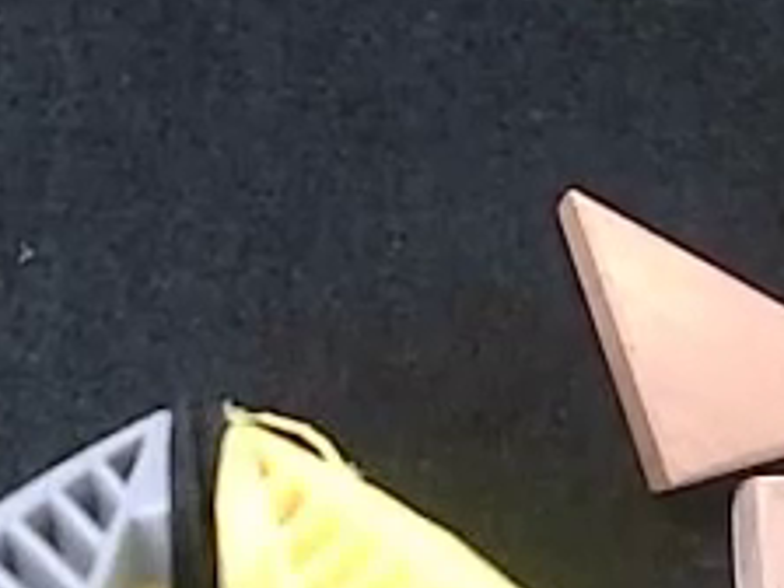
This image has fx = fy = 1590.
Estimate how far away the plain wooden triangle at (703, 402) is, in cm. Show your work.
Real size ≈ 2.5 cm
Opposite edges: (655, 491), (763, 295)
Size in the image = √((763 − 655)² + (491 − 295)²) = 224 px
Distance = focal length × real size ÷ size in the image = 1590 × 2.5 ÷ 224 = 17.7 cm
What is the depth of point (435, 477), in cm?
17.4
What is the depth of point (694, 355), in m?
0.172
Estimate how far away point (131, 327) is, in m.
0.178
